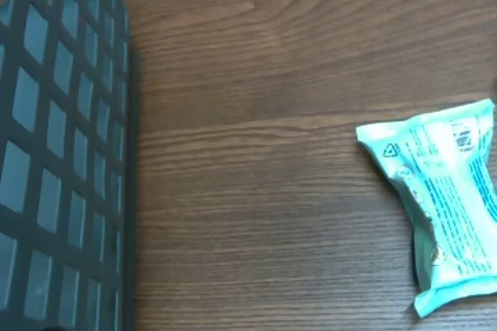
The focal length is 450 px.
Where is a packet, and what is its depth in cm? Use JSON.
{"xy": [483, 254], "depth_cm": 23.5}
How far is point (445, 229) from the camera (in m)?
0.243
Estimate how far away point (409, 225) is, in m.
0.284
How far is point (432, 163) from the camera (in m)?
0.264
